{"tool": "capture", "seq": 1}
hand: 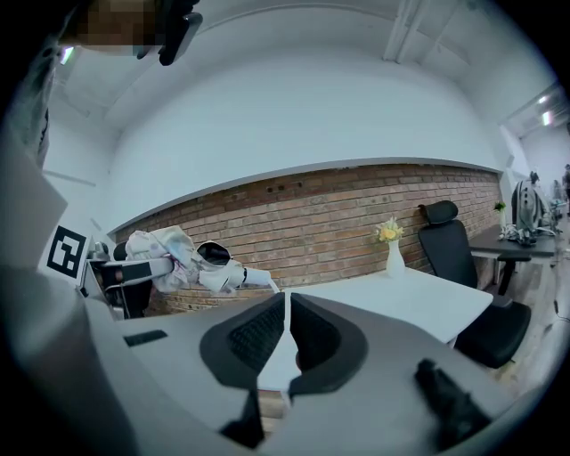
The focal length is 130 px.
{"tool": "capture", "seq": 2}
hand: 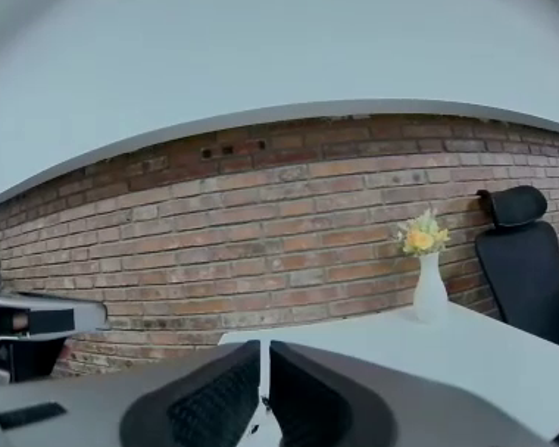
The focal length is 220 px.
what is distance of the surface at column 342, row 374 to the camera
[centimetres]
7.2

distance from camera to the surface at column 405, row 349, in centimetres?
46.9

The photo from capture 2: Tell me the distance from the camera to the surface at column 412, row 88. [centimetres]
61.9

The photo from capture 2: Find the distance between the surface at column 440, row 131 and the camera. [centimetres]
75.4

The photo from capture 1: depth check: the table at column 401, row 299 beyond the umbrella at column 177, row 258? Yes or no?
yes

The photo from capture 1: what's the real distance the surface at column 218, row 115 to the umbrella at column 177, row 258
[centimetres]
112.2

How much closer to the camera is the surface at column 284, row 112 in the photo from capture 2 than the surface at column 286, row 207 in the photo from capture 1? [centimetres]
17.1

